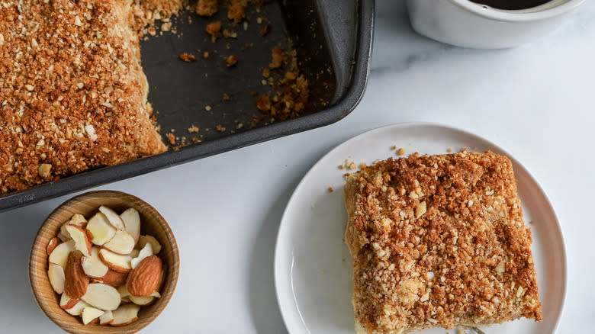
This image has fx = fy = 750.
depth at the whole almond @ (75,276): 0.363 m.
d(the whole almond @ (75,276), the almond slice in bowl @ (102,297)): 0.017 m.
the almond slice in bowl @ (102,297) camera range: 0.369 m.
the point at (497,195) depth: 0.369 m.
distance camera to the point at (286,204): 0.399 m.
